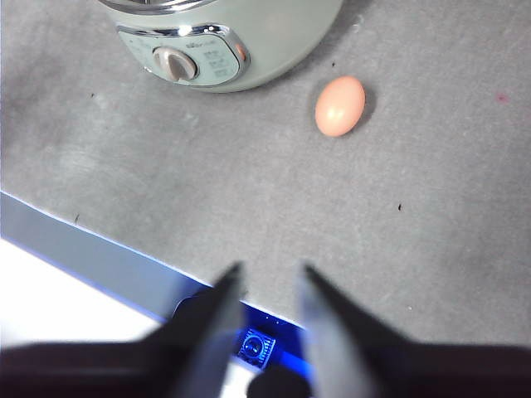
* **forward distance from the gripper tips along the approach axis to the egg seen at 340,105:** 0.232 m.
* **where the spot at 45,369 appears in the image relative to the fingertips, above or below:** Below.
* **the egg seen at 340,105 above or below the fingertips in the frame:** Above.
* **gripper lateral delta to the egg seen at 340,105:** 0.063 m to the right.
